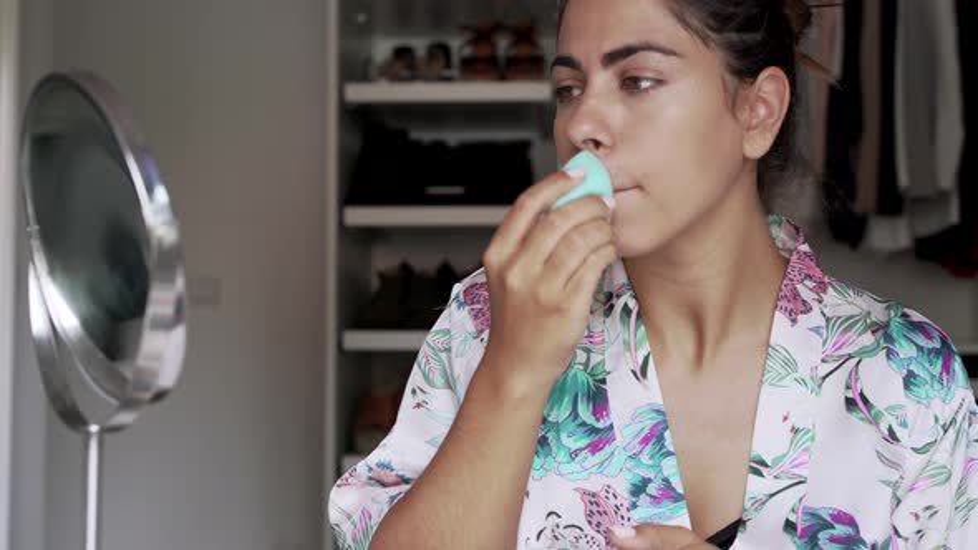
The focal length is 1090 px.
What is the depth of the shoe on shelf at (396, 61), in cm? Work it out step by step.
Endpoints: (378, 68), (417, 68)
Real size: about 9.5 cm
Size in the image = 417 - 378 = 39 px
Depth = focal length * real size / size in the image = 1090 * 9.5 / 39 = 265.5 cm
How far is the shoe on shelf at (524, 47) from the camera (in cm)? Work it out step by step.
Endpoints: (524, 22), (524, 79)
Real size: about 13.1 cm
Size in the image = 79 - 22 = 57 px
Depth = focal length * real size / size in the image = 1090 * 13.1 / 57 = 250.5 cm
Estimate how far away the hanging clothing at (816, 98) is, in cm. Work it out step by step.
Endpoints: (824, 0), (816, 173)
Real size: about 40.3 cm
Size in the image = sqrt((824 - 816)^2 + (173 - 0)^2) = 173 px
Depth = focal length * real size / size in the image = 1090 * 40.3 / 173 = 253.9 cm
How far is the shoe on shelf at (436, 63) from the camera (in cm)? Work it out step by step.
Endpoints: (436, 41), (436, 80)
Real size: about 9.6 cm
Size in the image = 80 - 41 = 39 px
Depth = focal length * real size / size in the image = 1090 * 9.6 / 39 = 268.3 cm
